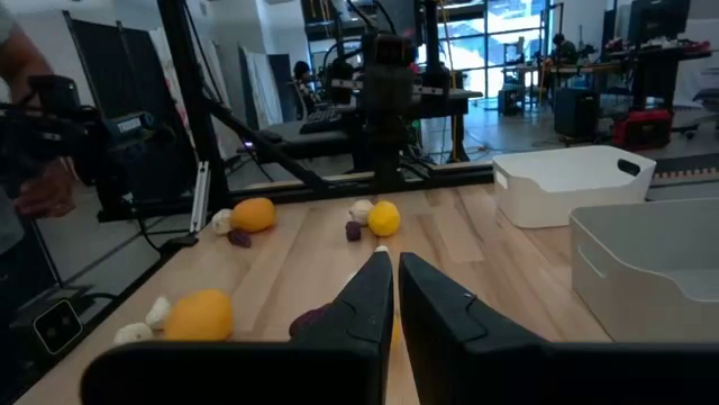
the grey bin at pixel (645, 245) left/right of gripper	right
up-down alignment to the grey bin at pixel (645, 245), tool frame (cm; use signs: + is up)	-12.1
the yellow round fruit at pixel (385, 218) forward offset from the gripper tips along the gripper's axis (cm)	41.0
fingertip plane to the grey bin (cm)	25.2
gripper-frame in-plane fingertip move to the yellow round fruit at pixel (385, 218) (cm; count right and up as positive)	[2.3, -15.6]
